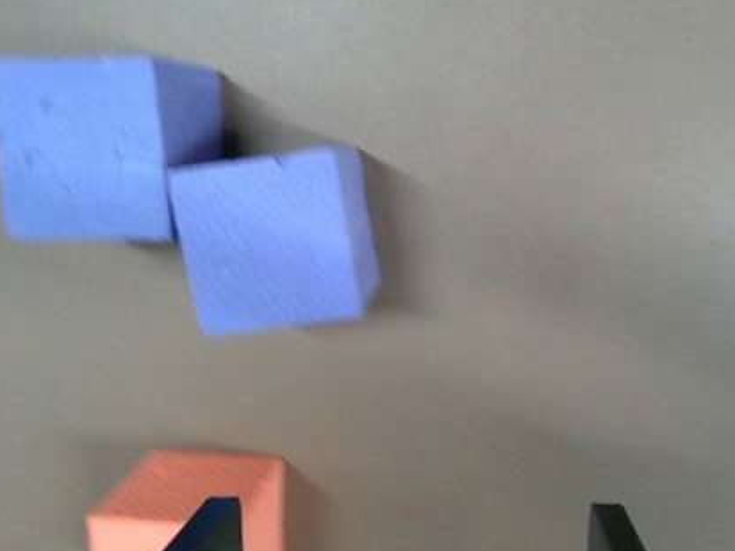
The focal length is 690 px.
Assuming the fingertips can cover 8 centimetres in a straight line, is the light blue block near (x=277, y=234) too far for them to reach?
1: No 2: Yes
Answer: 2
Looking at this shot, is the orange block near (x=141, y=514) on the right side of the fingertips?
1: No 2: Yes
Answer: 1
Where is the orange block near (x=141, y=514) vertically in the frame compared to the light blue block near (x=277, y=234), up or down?
1: down 2: up
Answer: 1
